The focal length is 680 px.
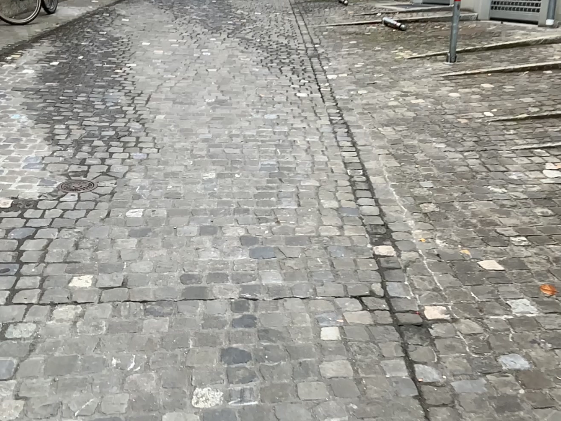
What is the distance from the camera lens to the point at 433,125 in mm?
4663

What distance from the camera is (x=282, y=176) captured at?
12.0 feet

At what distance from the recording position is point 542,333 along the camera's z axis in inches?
93.9

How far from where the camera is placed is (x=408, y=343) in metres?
2.31

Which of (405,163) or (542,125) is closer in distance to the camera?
(405,163)

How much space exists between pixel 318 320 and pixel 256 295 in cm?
27

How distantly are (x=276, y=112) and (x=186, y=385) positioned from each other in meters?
3.00

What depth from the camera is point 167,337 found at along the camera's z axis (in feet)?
7.53

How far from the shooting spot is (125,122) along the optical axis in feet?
14.6

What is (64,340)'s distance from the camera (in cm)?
226

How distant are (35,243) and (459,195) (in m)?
2.07

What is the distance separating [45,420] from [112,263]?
2.97 feet

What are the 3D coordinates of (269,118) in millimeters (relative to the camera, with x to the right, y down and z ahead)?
(-72, -628, 4654)

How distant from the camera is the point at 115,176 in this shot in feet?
11.7

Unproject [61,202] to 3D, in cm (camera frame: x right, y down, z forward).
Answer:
(-105, -4, 325)

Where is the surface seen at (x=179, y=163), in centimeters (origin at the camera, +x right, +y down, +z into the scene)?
(-56, -26, 378)

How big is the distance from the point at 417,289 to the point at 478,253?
0.45 metres

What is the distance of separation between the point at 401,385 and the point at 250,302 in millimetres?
655

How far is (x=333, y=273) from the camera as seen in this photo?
2.73m
